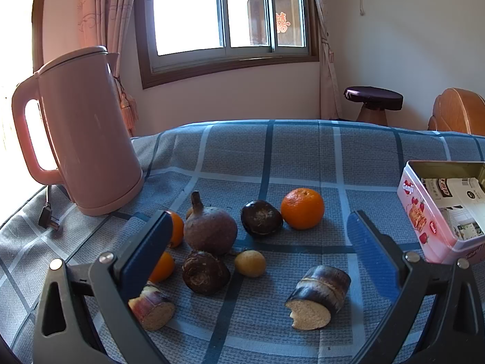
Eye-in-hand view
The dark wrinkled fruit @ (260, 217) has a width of 4.0 centimeters.
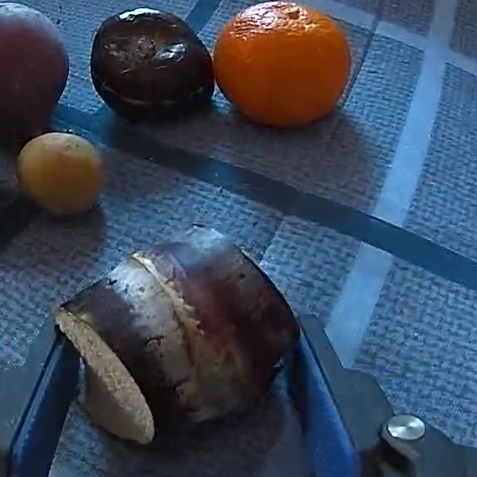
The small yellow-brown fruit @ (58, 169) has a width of 2.6 centimeters.
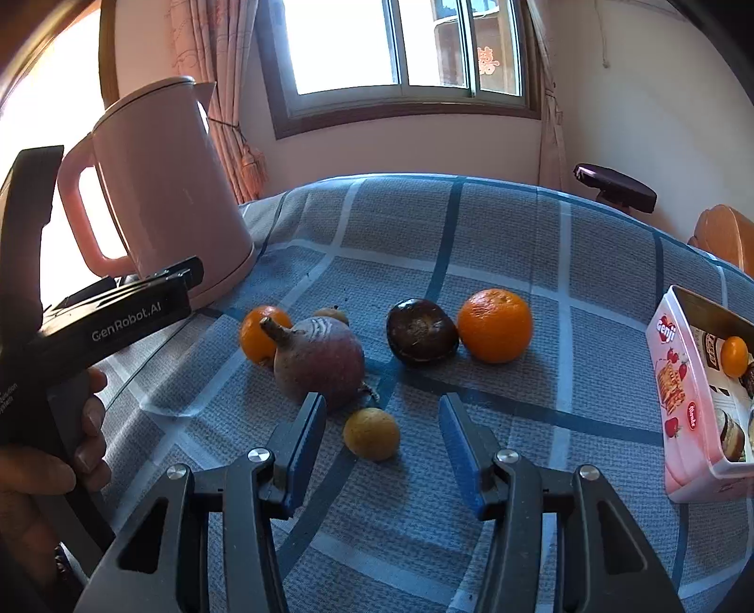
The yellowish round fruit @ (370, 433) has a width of 2.6 centimeters.
